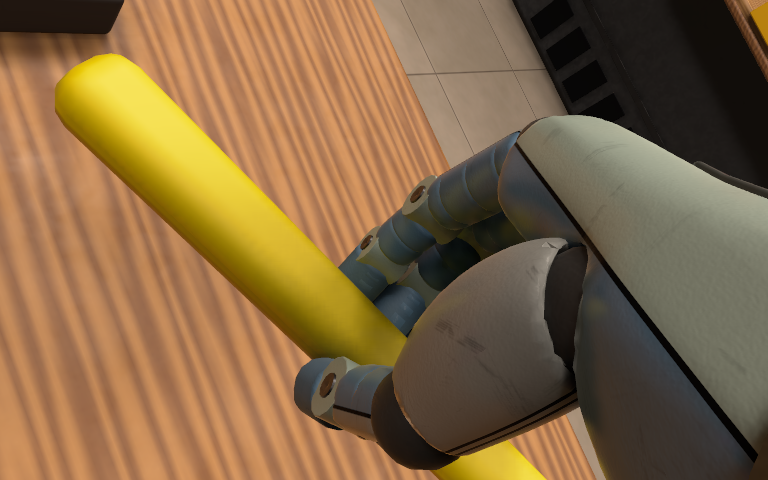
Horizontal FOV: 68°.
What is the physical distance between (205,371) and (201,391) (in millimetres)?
14

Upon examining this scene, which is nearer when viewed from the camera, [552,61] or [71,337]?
[71,337]

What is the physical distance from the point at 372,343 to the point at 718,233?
0.319ft

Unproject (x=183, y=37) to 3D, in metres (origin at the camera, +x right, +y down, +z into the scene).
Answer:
(-0.168, -0.170, 0.479)

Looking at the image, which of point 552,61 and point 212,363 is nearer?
point 212,363

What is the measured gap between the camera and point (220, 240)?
0.13 m

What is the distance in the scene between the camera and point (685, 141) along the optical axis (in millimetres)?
2536

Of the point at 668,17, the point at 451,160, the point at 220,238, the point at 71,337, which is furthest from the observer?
the point at 668,17

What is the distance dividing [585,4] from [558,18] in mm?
139

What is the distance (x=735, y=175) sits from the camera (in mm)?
2437

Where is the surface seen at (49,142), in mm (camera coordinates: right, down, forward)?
(-222, -65, 379)

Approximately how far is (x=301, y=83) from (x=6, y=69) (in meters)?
0.24

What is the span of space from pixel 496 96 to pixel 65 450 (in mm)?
2401

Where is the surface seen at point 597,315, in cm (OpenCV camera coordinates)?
(2.5, 0.9, 6.6)

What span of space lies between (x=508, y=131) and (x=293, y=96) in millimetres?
2051

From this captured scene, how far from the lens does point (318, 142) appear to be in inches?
21.03

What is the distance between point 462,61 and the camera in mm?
2428

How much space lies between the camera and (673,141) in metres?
2.57

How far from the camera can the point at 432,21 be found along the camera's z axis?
7.843 feet

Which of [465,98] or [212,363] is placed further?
[465,98]

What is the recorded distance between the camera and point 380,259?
15.4cm

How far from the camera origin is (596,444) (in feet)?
0.22

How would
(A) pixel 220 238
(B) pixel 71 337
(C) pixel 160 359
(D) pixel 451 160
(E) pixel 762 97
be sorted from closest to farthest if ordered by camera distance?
(A) pixel 220 238 < (B) pixel 71 337 < (C) pixel 160 359 < (D) pixel 451 160 < (E) pixel 762 97
